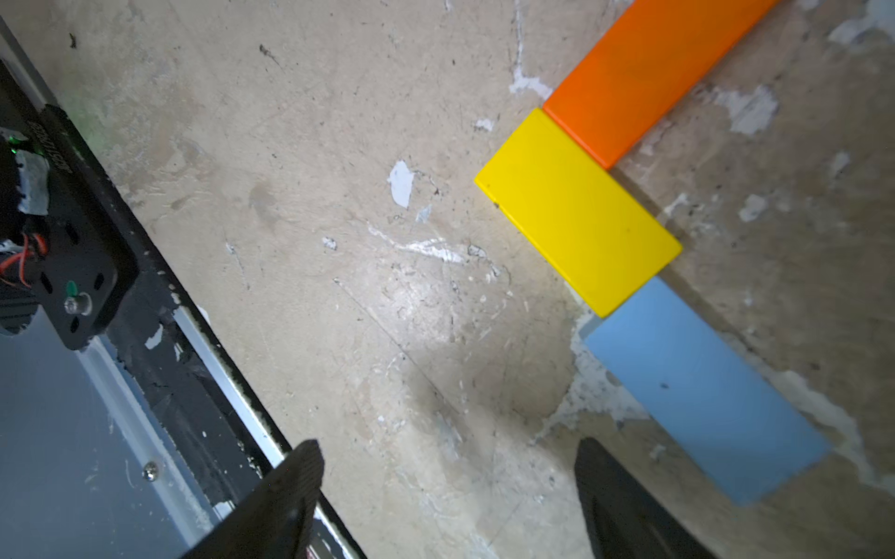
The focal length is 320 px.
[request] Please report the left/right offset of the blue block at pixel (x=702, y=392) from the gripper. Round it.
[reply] right 7 centimeters
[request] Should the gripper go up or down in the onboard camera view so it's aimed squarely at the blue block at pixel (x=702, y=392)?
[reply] up
